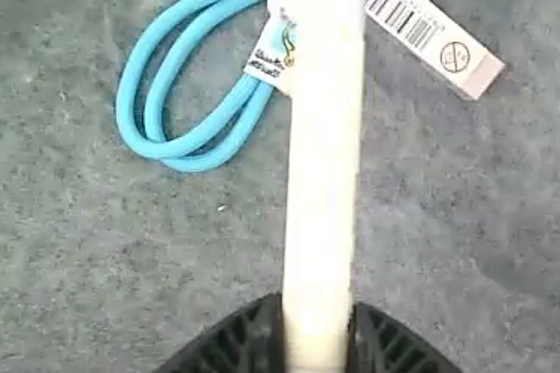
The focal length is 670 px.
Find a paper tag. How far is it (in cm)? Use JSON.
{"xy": [397, 6], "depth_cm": 21.8}
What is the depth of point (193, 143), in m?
0.22
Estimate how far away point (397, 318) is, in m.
0.25
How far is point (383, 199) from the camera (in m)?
0.24
